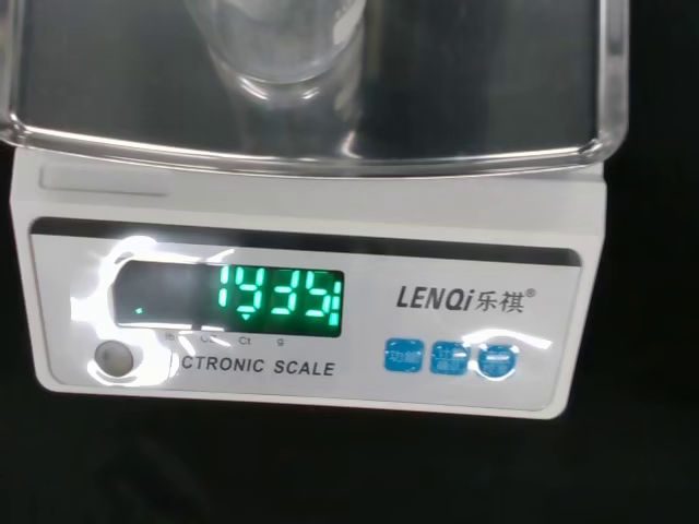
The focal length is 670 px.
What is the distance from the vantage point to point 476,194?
21.4 cm

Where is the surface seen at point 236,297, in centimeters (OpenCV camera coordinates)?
(-3.9, 1.2, 22.6)

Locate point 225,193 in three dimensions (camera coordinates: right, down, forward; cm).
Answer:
(-4.1, -2.2, 21.4)

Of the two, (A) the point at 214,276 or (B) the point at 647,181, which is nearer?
(A) the point at 214,276

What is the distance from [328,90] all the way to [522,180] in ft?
0.224

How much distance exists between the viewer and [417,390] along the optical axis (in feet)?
0.789

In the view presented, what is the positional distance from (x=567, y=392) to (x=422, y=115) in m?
0.114

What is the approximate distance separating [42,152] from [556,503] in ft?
0.744

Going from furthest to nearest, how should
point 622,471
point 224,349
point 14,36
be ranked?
point 622,471 > point 224,349 > point 14,36

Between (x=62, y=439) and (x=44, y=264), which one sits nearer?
(x=44, y=264)

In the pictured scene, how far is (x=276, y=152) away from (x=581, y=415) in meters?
0.159

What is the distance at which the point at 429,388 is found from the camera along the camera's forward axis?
0.240m

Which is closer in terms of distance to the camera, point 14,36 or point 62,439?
point 14,36

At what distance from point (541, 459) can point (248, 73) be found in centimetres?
18.1

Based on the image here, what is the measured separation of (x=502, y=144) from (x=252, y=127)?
0.246 ft

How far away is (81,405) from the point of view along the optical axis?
0.253 m

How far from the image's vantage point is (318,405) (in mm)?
258

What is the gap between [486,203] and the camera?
0.215 metres

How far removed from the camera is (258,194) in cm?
21.4

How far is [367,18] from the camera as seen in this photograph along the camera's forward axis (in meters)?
0.205

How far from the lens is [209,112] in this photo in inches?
7.88

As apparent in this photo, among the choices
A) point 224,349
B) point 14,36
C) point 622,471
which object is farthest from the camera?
point 622,471

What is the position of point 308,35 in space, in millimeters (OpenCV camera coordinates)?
(-13, -70, 205)
